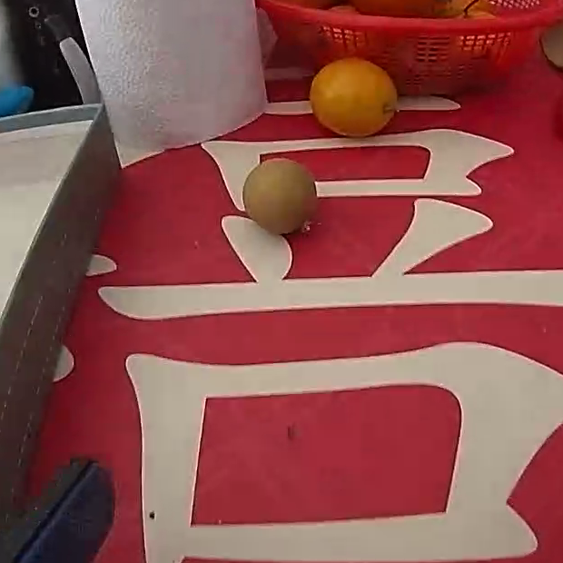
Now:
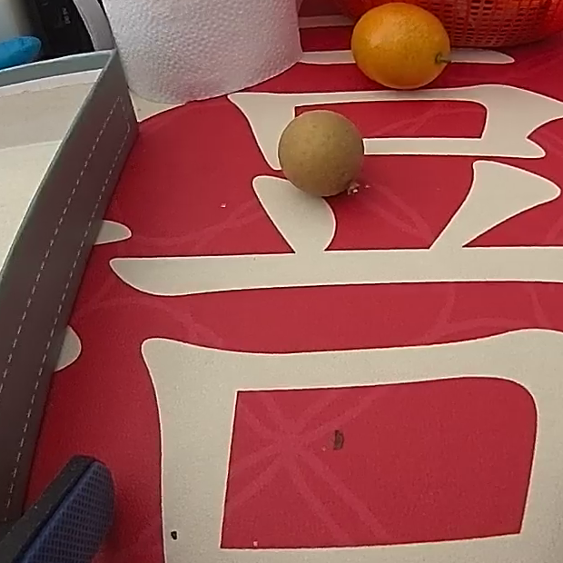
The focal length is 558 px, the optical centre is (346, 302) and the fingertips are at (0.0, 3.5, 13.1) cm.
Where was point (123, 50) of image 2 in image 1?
[109, 103]
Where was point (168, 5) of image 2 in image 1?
[148, 64]
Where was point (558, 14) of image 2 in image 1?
[500, 62]
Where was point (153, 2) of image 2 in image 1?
[135, 61]
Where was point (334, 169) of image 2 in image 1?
[291, 210]
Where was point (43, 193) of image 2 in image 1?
[39, 232]
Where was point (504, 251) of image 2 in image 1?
[438, 277]
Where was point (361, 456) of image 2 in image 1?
[310, 449]
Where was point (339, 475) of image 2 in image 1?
[291, 465]
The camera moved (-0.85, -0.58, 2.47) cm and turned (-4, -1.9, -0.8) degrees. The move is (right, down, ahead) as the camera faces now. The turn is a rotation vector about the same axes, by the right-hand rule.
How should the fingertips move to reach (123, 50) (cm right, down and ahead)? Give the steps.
In image 1: (109, 103)
Lens distortion: too large to triangulate
Depth by eye ≈ 19.3 cm
Right of the camera ≈ -8.8 cm
Down from the camera ≈ -10.0 cm
Offset = (right, down, depth) - fingertips = (-8.8, -10.0, 19.3) - (0.0, 3.5, 13.1) = (-8.8, -13.5, 6.2) cm
Would closing now pinch that exact spot? no
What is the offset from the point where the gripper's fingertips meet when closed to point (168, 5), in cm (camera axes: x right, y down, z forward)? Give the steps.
In image 1: (148, 64)
Lens distortion: too large to triangulate
Depth by eye ≈ 17.2 cm
Right of the camera ≈ -6.4 cm
Down from the camera ≈ -10.6 cm
Offset = (right, down, depth) - fingertips = (-6.4, -10.6, 17.2) - (0.0, 3.5, 13.1) = (-6.4, -14.1, 4.1) cm
Would closing now pinch that exact spot? no
